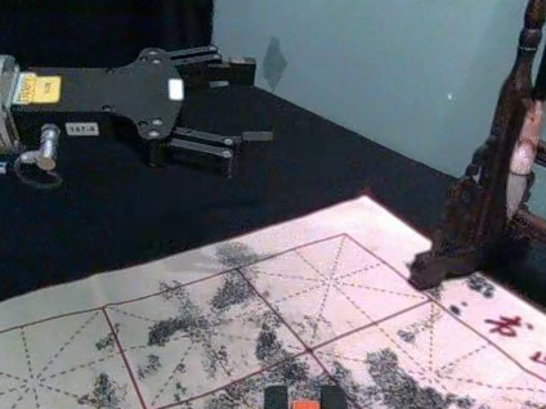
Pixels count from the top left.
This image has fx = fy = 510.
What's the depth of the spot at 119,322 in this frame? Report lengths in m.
I'd say 0.323 m.
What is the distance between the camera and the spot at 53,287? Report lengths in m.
The depth is 0.356 m.
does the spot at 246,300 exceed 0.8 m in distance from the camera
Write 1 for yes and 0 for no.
0
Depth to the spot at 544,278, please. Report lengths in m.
Its depth is about 0.352 m.
